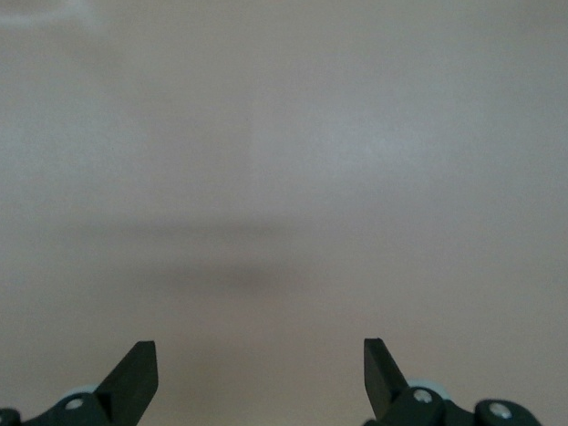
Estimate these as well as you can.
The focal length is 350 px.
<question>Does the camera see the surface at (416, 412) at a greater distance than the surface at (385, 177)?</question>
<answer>No.</answer>
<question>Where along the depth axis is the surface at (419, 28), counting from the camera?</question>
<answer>57.0 cm.</answer>
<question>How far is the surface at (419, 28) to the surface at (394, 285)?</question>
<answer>42.9 cm.</answer>
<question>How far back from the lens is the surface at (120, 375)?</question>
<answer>11.9 cm.</answer>
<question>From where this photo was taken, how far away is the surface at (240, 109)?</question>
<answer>60.5 cm.</answer>
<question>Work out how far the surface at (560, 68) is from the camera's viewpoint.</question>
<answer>56.0 cm.</answer>
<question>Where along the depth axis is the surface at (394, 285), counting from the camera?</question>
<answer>61.5 cm.</answer>
